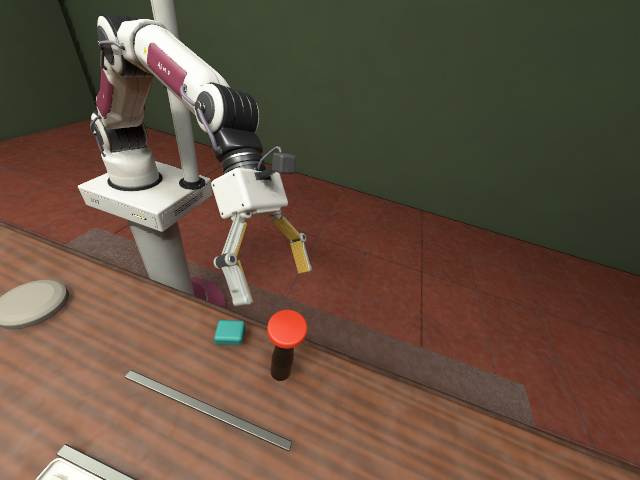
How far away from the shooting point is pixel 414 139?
8.274 ft

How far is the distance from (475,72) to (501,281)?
1.717 metres

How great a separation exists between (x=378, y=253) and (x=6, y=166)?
3317 millimetres

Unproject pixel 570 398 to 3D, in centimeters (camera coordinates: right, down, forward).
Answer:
(145.6, 92.1, 152.9)

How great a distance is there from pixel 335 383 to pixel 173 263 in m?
0.947

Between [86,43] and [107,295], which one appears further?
[86,43]

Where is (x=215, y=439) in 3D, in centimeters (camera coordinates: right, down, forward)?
(-18.2, 34.7, 45.8)

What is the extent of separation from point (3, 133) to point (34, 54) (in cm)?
83.9

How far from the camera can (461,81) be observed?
2161 millimetres

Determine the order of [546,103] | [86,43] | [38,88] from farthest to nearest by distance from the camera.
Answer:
[86,43], [38,88], [546,103]

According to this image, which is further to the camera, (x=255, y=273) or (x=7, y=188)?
(x=7, y=188)

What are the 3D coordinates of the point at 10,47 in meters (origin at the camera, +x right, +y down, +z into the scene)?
(-2.864, -1.781, 2.434)

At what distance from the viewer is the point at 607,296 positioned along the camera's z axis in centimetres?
229.9

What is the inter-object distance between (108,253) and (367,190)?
7.840ft

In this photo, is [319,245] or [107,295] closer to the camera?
[107,295]

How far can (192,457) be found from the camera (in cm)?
43.5

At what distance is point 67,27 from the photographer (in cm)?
277.5

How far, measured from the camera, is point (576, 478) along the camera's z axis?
1.647 feet

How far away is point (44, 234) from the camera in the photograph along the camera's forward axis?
180.2 centimetres

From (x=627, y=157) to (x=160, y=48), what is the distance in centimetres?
325.3

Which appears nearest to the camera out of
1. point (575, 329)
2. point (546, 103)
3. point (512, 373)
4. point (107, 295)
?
point (107, 295)

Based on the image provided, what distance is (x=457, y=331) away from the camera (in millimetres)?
1756

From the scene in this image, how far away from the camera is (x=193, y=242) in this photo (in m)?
1.975
